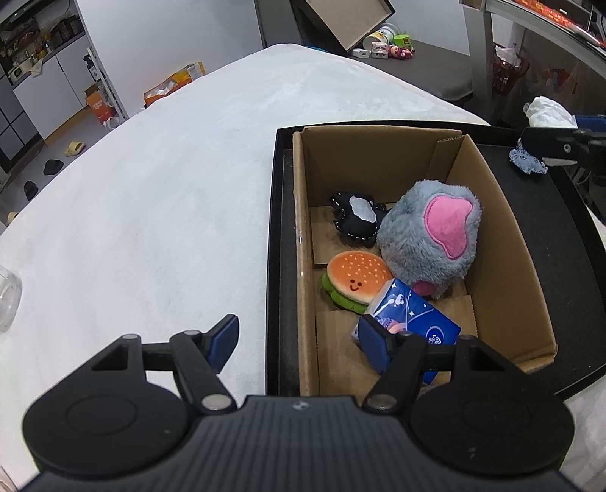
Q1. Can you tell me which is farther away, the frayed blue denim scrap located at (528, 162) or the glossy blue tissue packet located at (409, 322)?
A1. The frayed blue denim scrap

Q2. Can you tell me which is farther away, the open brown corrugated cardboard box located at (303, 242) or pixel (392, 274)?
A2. Pixel (392, 274)

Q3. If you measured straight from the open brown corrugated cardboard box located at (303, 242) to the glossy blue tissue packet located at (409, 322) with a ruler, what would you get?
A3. 9.5 cm

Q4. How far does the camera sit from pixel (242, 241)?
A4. 28.9 cm

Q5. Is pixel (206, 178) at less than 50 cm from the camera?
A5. Yes

